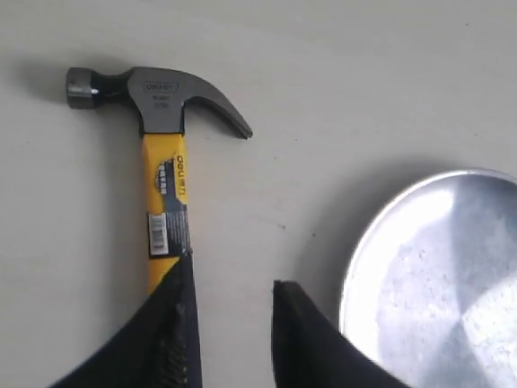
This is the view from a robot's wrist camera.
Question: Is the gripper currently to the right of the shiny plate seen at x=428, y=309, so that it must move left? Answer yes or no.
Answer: No

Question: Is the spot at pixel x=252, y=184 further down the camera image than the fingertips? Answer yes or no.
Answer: No

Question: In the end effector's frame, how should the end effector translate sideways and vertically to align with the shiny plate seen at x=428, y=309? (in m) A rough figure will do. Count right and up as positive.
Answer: 0.14, -0.11

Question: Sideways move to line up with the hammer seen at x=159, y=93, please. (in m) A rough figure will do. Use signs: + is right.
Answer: -0.04

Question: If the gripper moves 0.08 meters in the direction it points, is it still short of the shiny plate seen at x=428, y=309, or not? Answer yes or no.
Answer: Yes

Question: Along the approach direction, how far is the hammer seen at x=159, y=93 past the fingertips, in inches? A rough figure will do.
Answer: 6

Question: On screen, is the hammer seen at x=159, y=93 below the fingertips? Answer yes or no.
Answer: No

